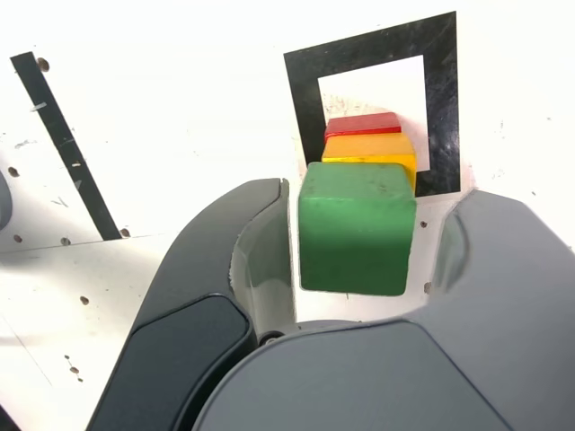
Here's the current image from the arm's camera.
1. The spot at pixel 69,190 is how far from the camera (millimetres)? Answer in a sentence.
Along the camera's viewing axis, the spot at pixel 69,190 is 286 mm out.
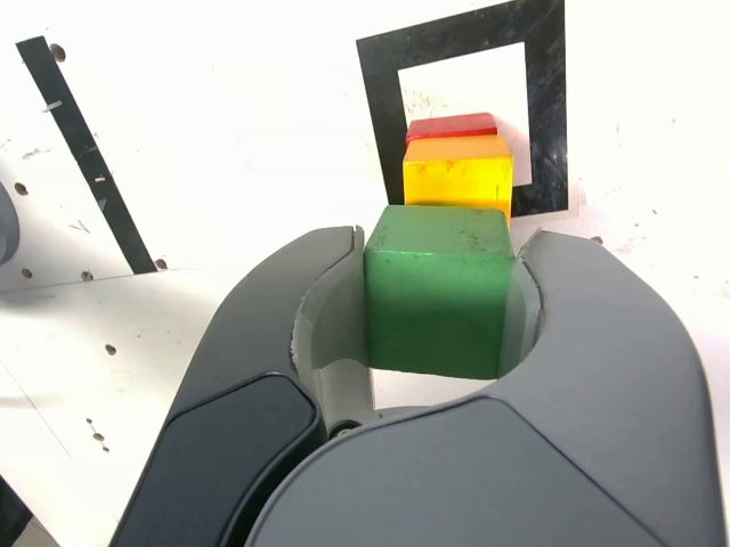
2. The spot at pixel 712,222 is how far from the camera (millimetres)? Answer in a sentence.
Along the camera's viewing axis, the spot at pixel 712,222 is 235 mm out.
